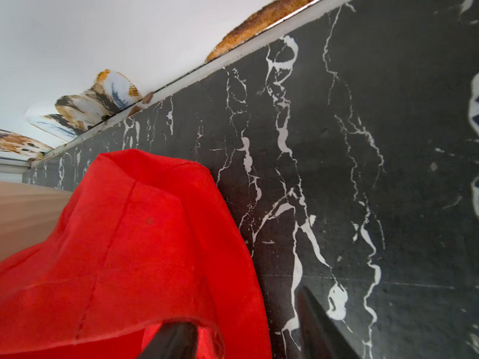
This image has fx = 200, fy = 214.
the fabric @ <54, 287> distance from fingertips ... 0.084 meters
